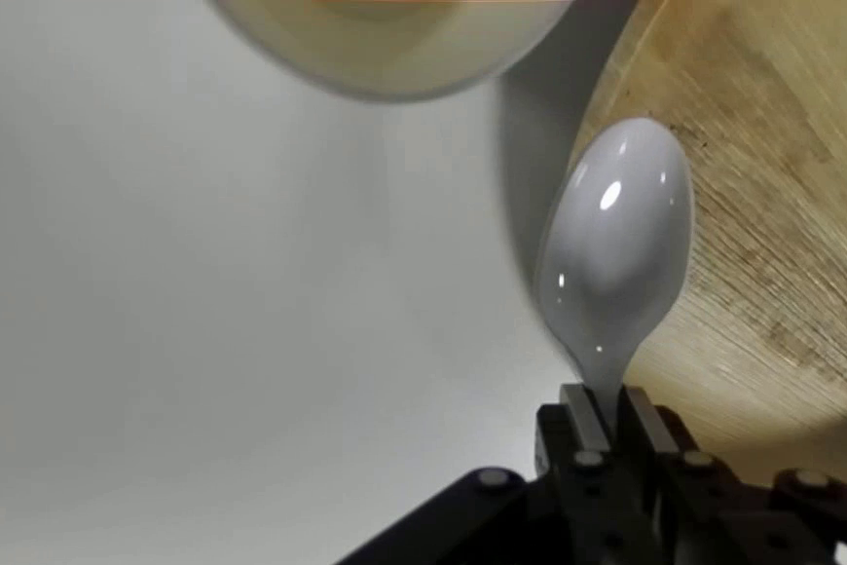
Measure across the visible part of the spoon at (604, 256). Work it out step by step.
True span ≈ 3.8 cm
Opposite edges: (549, 227), (678, 295)
Span in pixels = √((678 − 549)² + (295 − 227)²) = 146 px
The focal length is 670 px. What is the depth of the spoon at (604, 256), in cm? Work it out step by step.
Distance from the camera = focal length × true span ÷ span in pixels = 670 × 3.8 ÷ 146 = 17.4 cm
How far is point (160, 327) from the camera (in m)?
0.226
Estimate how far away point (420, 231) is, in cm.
22.7
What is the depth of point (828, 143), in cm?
23.5
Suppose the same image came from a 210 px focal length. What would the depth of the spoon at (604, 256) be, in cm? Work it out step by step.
Distance from the camera = focal length × true span ÷ span in pixels = 210 × 3.8 ÷ 146 = 5.5 cm
